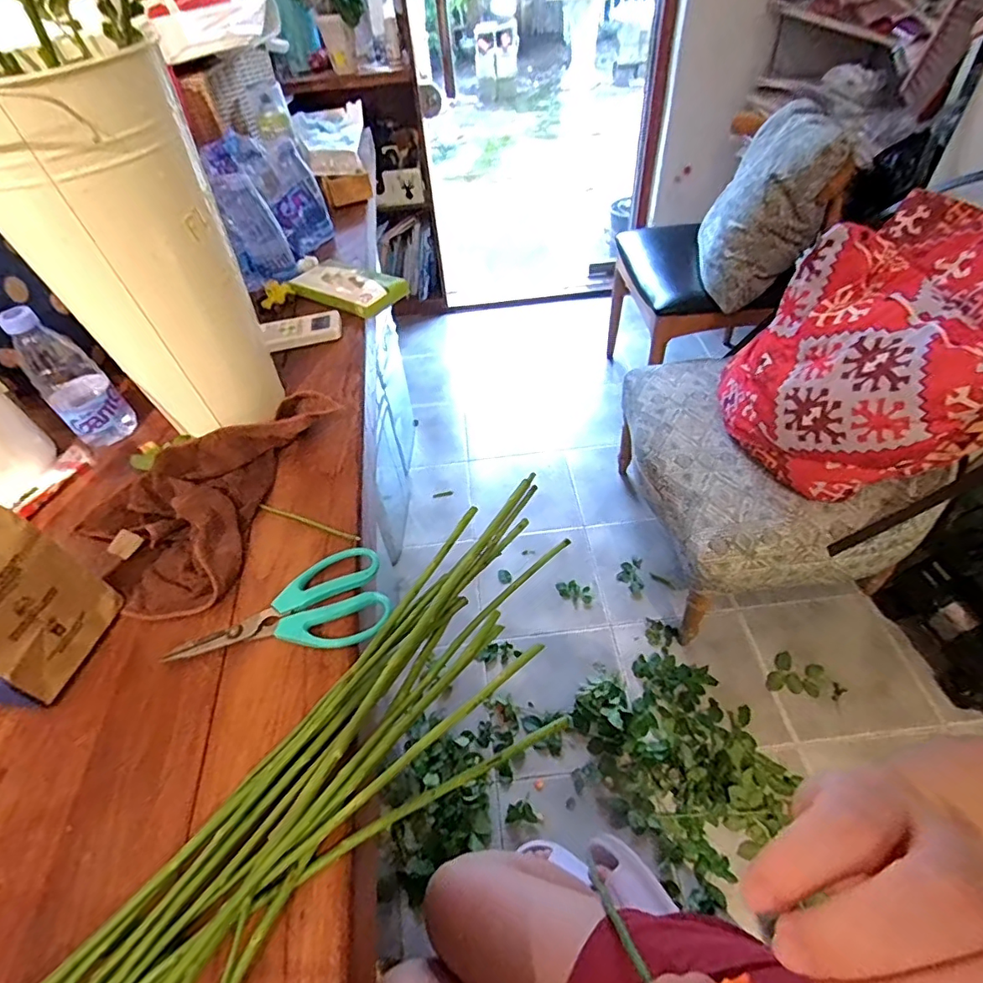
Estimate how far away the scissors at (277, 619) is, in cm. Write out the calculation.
Opposite edges: (174, 661), (363, 547)
Real size across the line of sight ≈ 18.7 cm
Size in pixels = √((363 - 174)² + (661 - 547)²) = 221 px
Focal length ≈ 540 px
Distance from the camera = focal length · real size / size in pixels = 540 · 18.7 / 221 = 45.7 cm
